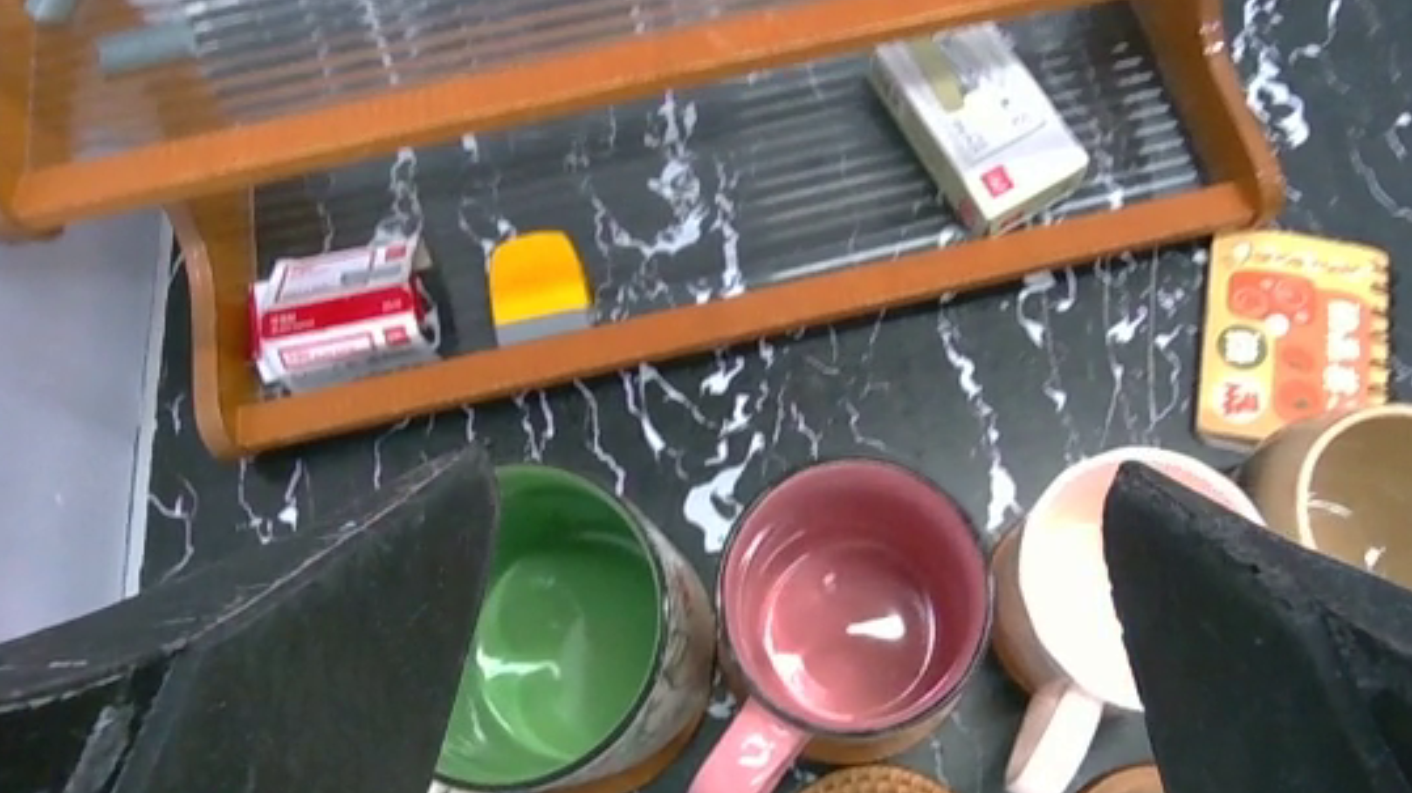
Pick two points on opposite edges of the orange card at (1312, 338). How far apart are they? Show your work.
Actual span ≈ 8.4 cm
Edge pixels: (1201, 338), (1389, 338)
Apparent span = 1389 - 1201 = 188 px
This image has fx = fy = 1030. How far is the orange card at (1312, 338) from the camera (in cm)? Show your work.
Distance = focal length · actual span / apparent span = 1030 · 8.4 / 188 = 46.0 cm
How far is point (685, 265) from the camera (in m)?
0.50
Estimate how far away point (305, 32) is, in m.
0.37
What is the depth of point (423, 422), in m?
0.47
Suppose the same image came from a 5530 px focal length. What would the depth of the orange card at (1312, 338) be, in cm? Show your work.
Distance = focal length · actual span / apparent span = 5530 · 8.4 / 188 = 247.1 cm
